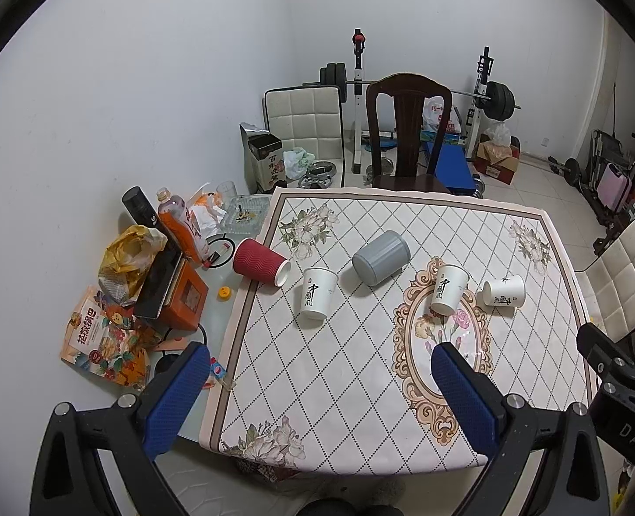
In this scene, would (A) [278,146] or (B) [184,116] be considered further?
(A) [278,146]

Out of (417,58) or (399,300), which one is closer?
(399,300)

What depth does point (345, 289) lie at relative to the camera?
58.2 centimetres

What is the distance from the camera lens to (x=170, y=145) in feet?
2.119

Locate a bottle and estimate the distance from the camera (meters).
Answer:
(181, 222), 0.559 meters

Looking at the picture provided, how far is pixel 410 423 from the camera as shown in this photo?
39.5 cm

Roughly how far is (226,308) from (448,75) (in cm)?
239.1

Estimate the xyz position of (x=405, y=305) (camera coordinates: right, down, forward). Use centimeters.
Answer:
(18.6, 10.0, 54.3)

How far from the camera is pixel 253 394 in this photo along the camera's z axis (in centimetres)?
45.8

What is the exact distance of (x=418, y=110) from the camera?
108.8 centimetres

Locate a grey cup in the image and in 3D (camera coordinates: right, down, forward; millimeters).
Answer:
(380, 257), at (128, -1, 533)

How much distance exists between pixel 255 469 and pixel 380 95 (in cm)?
262.7

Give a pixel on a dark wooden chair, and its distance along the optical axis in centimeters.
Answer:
(407, 130), 116.3 centimeters

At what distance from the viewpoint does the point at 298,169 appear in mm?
1316

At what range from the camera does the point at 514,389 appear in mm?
390

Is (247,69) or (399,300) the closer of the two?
(399,300)

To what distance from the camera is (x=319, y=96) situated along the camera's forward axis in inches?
48.12

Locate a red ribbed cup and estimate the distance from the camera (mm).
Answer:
[260,267], 563 mm

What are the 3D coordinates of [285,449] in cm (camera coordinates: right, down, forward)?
(-5.8, 33.9, 38.9)

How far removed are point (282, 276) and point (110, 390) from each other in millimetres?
519

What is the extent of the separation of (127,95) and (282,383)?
2.460 ft

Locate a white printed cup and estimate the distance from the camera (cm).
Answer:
(316,293), 51.6 cm

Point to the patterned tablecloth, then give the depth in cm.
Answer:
(352, 362), 48.2 cm
